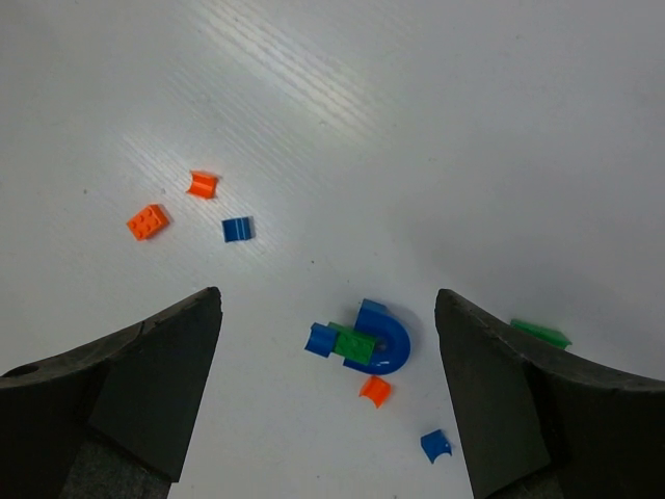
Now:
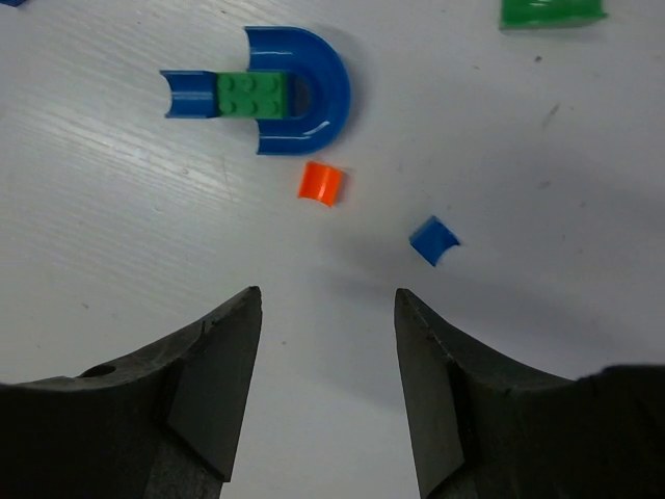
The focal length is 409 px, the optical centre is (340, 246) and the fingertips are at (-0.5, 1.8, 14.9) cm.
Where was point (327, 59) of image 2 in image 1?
[400, 330]
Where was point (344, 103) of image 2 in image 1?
[404, 353]
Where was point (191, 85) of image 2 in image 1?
[323, 334]
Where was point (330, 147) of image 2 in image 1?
[387, 370]
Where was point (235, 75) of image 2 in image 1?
[348, 334]
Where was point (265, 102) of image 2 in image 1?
[361, 354]
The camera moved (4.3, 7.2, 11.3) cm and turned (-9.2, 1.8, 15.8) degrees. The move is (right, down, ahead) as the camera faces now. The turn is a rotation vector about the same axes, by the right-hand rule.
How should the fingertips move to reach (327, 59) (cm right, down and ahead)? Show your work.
In image 1: (400, 330)
Lens distortion: small
Without the rotation = (400, 330) rotated by (9.2, -1.8, -15.8) degrees = (397, 247)
Disparity in y = 247 - 59 = 188 px
Pixels from centre = 247 - 246 = 1 px
Depth = (focal length * move down - pixels from centre * move ahead) / disparity = (409 * 7.2 - 1 * 11.3) / 188 = (2944.8 - 11.3) / 188 = 2933.5 / 188 = 15.6 cm
Right of the camera = (x - centre x) * depth / focal length = (327 - 340) * 15.6 / 409 = -0.5 cm
Down from the camera = (y - centre y) * depth / focal length = (59 - 246) * 15.6 / 409 = -7.1 cm
From the fingertips = (right, down, depth) - fingertips = (-0.5, -7.1, 15.6) - (-0.5, 1.8, 14.9) = (0.0, -8.9, 0.7) cm
Between the fingers? no
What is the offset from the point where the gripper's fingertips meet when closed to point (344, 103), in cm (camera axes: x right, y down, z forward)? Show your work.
In image 1: (404, 353)
Lens distortion: small
Without the rotation = (404, 353) rotated by (9.2, -1.8, -15.8) degrees = (407, 267)
Disparity in y = 267 - 103 = 164 px
Pixels from centre = 267 - 246 = 21 px
Depth = (focal length * move down - pixels from centre * move ahead) / disparity = (409 * 7.2 - 21 * 11.3) / 164 = (2944.8 - 237.3) / 164 = 2707.5 / 164 = 16.5 cm
Right of the camera = (x - centre x) * depth / focal length = (344 - 340) * 16.5 / 409 = 0.2 cm
Down from the camera = (y - centre y) * depth / focal length = (103 - 246) * 16.5 / 409 = -5.8 cm
From the fingertips = (right, down, depth) - fingertips = (0.2, -5.8, 16.5) - (-0.5, 1.8, 14.9) = (0.7, -7.6, 1.6) cm
Between the fingers? no
